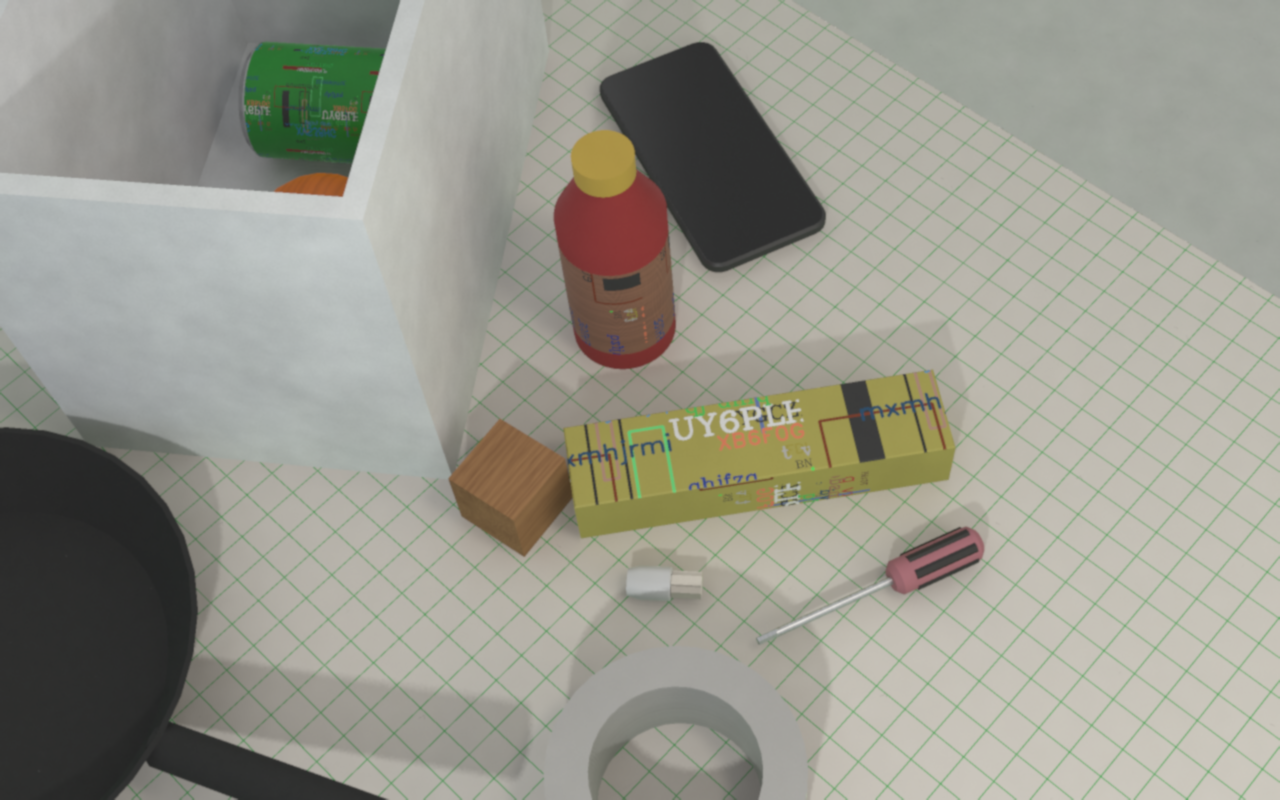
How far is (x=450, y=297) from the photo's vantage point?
0.784m

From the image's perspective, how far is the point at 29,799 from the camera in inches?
29.27

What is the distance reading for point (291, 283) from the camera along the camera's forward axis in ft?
2.236

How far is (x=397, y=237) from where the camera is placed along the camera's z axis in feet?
2.246

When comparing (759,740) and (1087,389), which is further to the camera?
(1087,389)

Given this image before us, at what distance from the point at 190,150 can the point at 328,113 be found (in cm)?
9.6

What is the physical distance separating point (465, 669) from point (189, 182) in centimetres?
34.7

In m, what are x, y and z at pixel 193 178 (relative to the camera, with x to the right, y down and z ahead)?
(-0.261, -0.129, 0.925)

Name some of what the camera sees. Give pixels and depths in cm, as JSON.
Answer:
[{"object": "plug", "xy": [663, 583], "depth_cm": 76.9}, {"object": "phone", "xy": [712, 157], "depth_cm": 91.1}]

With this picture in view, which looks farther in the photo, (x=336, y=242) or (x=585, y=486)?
(x=585, y=486)

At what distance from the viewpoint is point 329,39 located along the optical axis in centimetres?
97.6

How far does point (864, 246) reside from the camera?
88.2cm

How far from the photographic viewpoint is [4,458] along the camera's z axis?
0.809 metres

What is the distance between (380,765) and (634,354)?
0.248 meters

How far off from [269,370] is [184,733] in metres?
0.171

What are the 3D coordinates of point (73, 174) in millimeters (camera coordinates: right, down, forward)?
(-280, -111, 784)

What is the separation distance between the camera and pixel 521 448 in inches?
30.78

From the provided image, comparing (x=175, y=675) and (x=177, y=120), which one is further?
(x=177, y=120)
